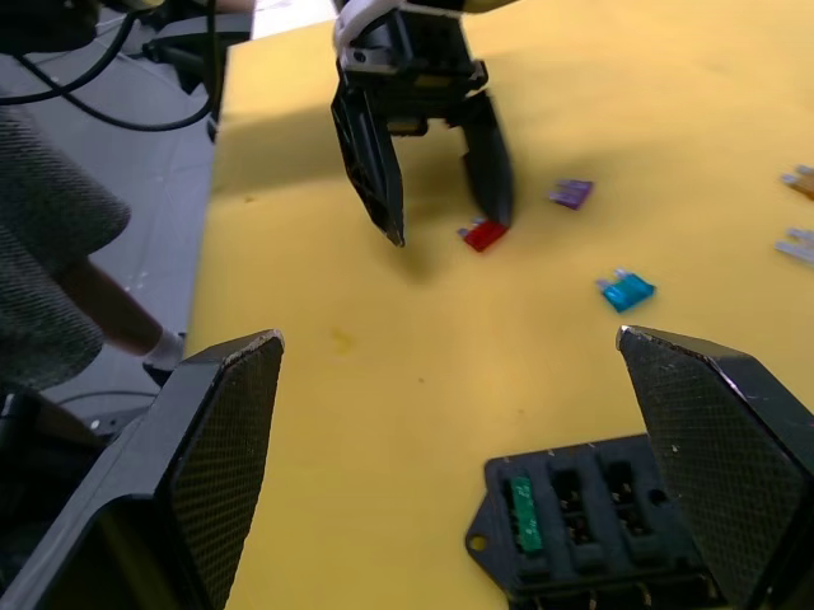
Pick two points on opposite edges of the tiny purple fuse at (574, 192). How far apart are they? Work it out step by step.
Actual size ≈ 1.6 cm
Edge pixels: (557, 185), (586, 197)
Apparent size = √((586 - 557)² + (197 - 185)²) = 31 px
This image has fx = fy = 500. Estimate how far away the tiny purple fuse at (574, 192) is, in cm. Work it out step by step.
Distance = focal length × actual size / apparent size = 500 × 1.6 / 31 = 25.8 cm
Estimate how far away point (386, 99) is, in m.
0.242
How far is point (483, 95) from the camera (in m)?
0.256
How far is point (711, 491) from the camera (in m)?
0.075
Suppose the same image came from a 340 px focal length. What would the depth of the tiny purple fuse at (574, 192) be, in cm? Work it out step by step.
Distance = focal length × actual size / apparent size = 340 × 1.6 / 31 = 17.5 cm
